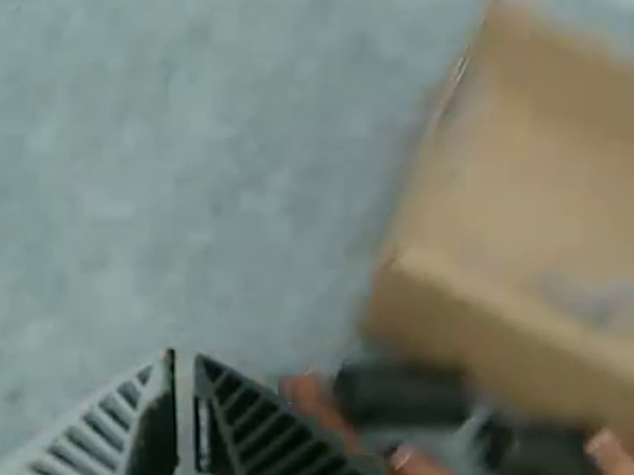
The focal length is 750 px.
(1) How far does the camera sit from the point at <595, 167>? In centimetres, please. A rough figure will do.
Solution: about 34 cm
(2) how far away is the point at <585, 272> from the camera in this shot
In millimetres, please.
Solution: about 298 mm
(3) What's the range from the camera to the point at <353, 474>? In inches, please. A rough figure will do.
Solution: about 4 in
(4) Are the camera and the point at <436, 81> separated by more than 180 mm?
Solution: yes
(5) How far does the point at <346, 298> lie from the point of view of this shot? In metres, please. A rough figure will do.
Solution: about 0.24 m
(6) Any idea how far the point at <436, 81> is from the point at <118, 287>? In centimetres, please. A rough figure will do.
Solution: about 19 cm
